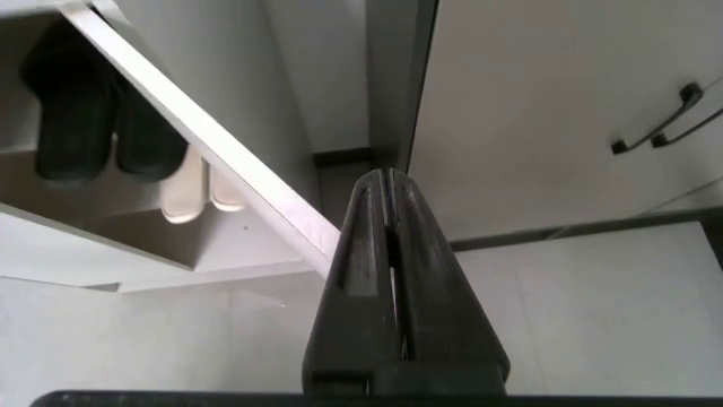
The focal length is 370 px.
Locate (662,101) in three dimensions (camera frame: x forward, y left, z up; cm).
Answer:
(38.7, -31.8, 10.6)

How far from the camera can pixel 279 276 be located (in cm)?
103.1

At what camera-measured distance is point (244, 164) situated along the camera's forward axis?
6.60 inches

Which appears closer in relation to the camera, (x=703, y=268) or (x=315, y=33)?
(x=315, y=33)

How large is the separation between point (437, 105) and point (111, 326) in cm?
109.2

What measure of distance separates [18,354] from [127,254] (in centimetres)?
68.6

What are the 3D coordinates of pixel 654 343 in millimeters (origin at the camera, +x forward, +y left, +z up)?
(949, -760, -365)

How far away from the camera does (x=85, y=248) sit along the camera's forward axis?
1.926 feet

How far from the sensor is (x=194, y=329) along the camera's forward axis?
99.9cm

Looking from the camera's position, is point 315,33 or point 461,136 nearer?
point 461,136

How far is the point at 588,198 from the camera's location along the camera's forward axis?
68.0 centimetres

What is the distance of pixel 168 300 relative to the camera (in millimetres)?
1022

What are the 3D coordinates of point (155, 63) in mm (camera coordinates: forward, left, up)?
(240, 133, 90)

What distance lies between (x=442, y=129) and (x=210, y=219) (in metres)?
0.701

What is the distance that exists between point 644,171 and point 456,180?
1.066ft

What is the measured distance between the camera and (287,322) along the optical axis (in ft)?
3.266

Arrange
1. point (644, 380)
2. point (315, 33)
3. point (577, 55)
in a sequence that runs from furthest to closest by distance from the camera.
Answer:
point (644, 380), point (315, 33), point (577, 55)

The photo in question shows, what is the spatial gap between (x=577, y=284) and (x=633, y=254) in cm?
18.4

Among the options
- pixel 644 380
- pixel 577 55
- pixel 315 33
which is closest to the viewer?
pixel 577 55

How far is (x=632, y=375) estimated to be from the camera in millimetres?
929

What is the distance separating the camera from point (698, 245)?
3.356ft

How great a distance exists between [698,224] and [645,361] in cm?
42.1

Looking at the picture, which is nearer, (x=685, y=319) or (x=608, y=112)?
(x=608, y=112)
